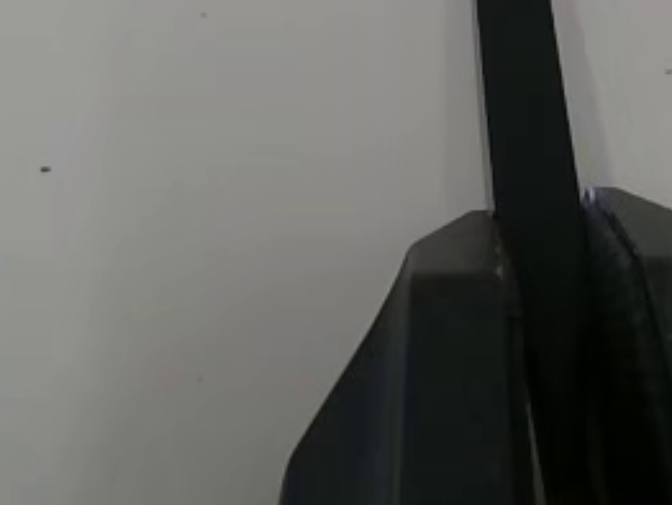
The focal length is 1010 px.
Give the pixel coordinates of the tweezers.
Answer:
[514, 34]

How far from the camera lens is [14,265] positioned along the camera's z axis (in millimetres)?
106

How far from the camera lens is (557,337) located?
0.299 feet

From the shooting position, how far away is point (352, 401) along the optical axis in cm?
7.0

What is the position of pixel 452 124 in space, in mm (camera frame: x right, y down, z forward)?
(12, -14, 106)

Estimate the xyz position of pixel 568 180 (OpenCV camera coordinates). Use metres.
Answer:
(0.023, -0.007, 0.098)

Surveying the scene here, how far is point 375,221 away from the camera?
0.333ft

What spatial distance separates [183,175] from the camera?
0.352 ft

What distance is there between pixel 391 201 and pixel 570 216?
0.060 ft

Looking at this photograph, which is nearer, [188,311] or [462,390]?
[462,390]

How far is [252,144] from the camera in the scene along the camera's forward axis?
10.8 cm

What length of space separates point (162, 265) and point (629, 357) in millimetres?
49

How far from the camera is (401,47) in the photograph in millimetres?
112

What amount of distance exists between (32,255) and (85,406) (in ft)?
0.059

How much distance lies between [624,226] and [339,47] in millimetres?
43

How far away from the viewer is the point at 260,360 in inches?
3.80

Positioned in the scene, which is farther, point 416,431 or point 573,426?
point 573,426

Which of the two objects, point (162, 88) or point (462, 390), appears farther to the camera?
point (162, 88)
